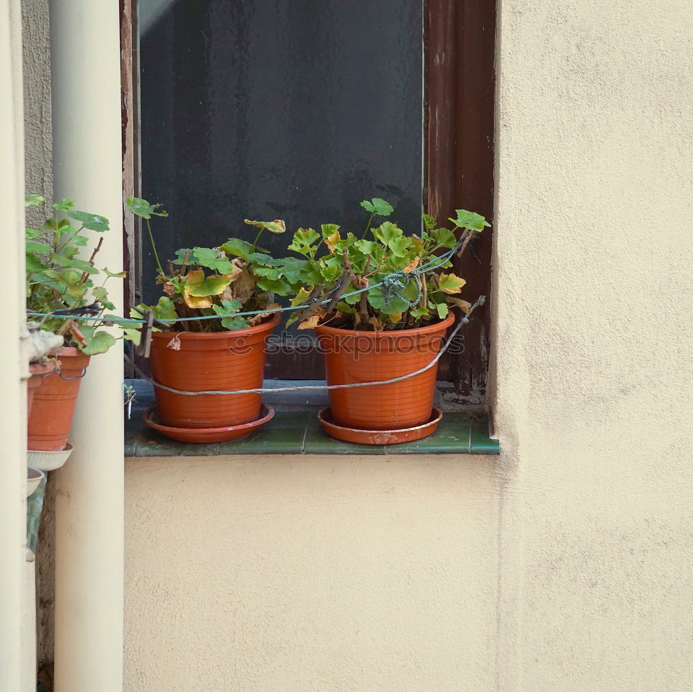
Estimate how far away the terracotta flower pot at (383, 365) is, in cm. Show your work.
Endpoints: (315, 329), (450, 329)
Physical size ≈ 19.5 cm
Size in the image = 450 - 315 = 135 px
Focal length ≈ 2490 px
Distance = focal length × physical size / size in the image = 2490 × 19.5 / 135 = 359.7 cm
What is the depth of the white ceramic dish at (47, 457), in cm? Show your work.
Endpoints: (27, 460), (72, 452)
Physical size ≈ 6.3 cm
Size in the image = √((72 - 27)² + (460 - 452)²) = 46 px
Distance = focal length × physical size / size in the image = 2490 × 6.3 / 46 = 341.0 cm
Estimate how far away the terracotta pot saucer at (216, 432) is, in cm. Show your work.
Endpoints: (142, 419), (275, 414)
Physical size ≈ 19.2 cm
Size in the image = √((275 - 142)² + (419 - 414)²) = 133 px
Distance = focal length × physical size / size in the image = 2490 × 19.2 / 133 = 359.5 cm
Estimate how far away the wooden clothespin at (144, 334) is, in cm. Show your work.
Endpoints: (149, 310), (143, 358)
Physical size ≈ 6.8 cm
Size in the image = √((149 - 143)² + (358 - 310)²) = 48 px
Distance = focal length × physical size / size in the image = 2490 × 6.8 / 48 = 352.8 cm
